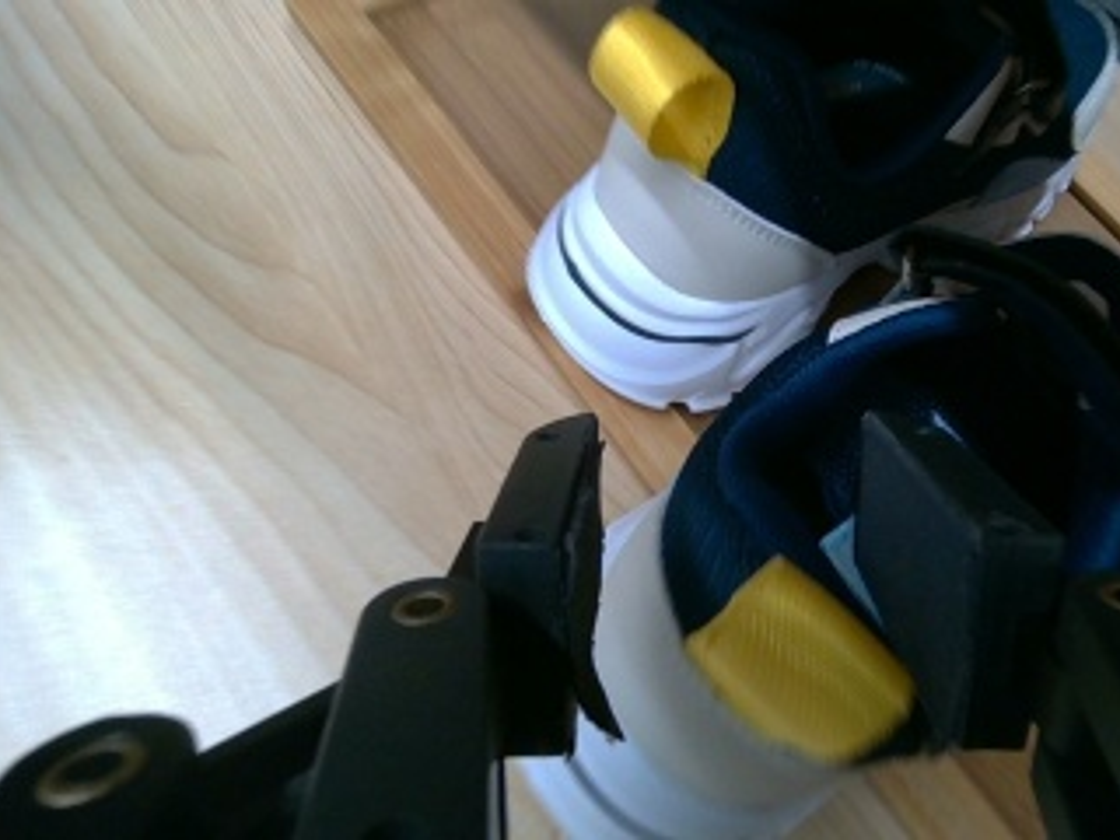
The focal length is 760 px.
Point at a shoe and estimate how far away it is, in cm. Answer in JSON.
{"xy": [824, 124], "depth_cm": 16.4}
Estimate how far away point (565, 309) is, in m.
0.209
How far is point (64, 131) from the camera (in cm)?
24.2
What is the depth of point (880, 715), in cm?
9.5
